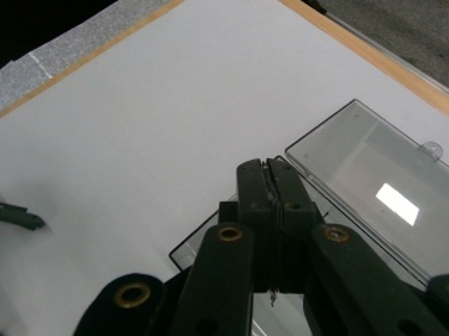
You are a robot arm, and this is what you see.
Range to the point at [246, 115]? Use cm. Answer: 33.1 centimetres
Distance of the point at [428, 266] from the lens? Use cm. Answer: 25.5 centimetres
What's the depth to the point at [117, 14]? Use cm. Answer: 135.8 centimetres
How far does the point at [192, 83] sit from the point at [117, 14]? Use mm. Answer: 1238 millimetres
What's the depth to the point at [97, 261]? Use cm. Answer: 28.5 centimetres
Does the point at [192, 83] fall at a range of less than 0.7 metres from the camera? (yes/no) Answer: Yes
